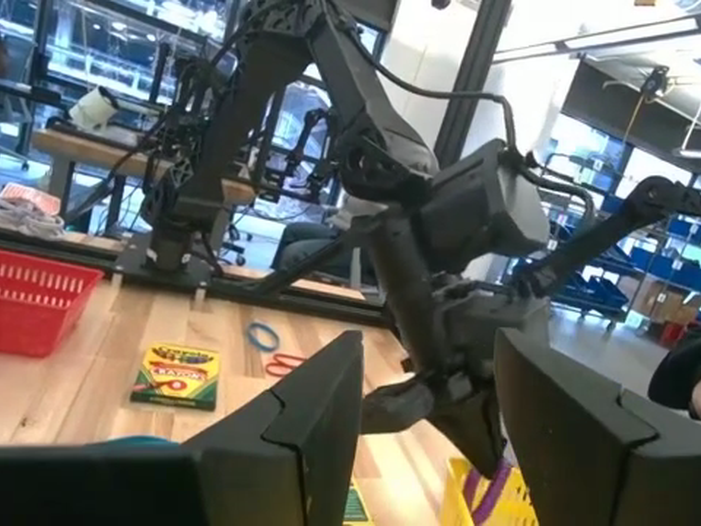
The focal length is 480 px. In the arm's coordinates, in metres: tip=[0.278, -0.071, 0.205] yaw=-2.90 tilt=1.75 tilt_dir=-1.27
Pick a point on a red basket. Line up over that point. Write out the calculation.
Red basket: pixel (16, 307)
Going straight down, the gripper lands: below the picture
Offset right in the picture ≈ -0.296 m
Offset up in the picture ≈ 0.281 m
Picture right, in the arm's axes = (cos(yaw), sin(yaw)) = (cos(-2.90), sin(-2.90)) = (-0.971, -0.239)
Picture up, in the arm's axes = (-sin(yaw), cos(yaw)) = (0.239, -0.971)
Move = offset right × picture right + offset up × picture up = -0.296 × (-0.971, -0.239) + 0.281 × (0.239, -0.971) = (0.355, -0.202) m
New position = tip + move = (0.278, -0.071) + (0.355, -0.202) = (0.633, -0.273) m
Length of the move = √(0.355² + (-0.202)²) = 0.408 m
Lined up already (within 0.02 m)? 0.408 ≥ 0.02, so no
